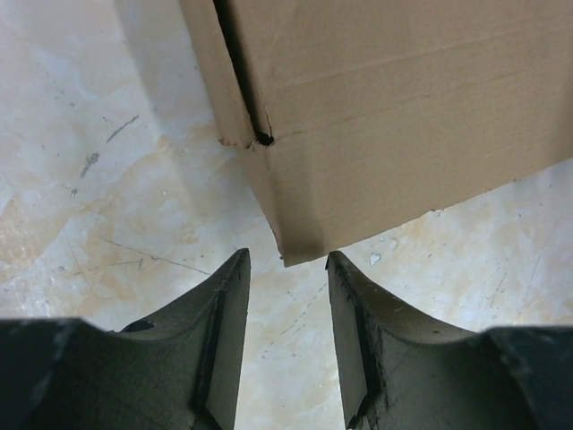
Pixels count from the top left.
camera range to the slit @ (x=240, y=81) (centimeters) = 12
range to the point at (x=118, y=101) (centimeters) = 17
camera depth of the point at (x=189, y=381) (centimeters) = 6
